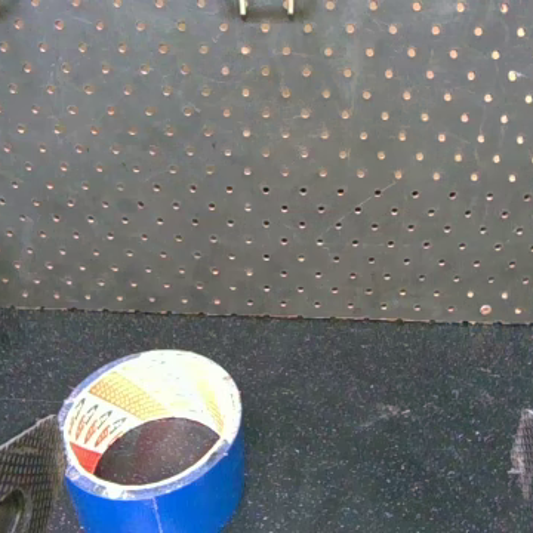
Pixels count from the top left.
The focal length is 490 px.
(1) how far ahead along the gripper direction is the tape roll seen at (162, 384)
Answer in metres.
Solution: 0.141 m.
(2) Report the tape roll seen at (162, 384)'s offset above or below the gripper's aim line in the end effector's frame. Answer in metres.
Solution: 0.116 m down.
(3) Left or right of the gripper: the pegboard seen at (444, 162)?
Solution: Right.
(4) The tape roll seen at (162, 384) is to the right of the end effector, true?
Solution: No.
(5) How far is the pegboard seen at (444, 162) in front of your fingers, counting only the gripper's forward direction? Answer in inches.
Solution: 9.6 in.
